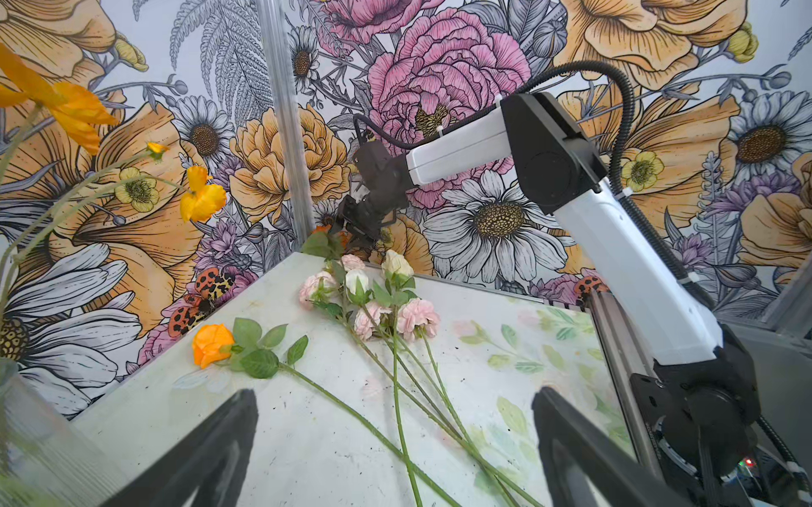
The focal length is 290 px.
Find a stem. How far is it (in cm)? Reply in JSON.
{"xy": [283, 366], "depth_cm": 44.7}
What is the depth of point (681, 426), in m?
0.32
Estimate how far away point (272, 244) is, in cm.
74.0
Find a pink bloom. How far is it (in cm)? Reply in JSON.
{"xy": [418, 314], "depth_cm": 48.3}
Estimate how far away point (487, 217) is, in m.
0.64
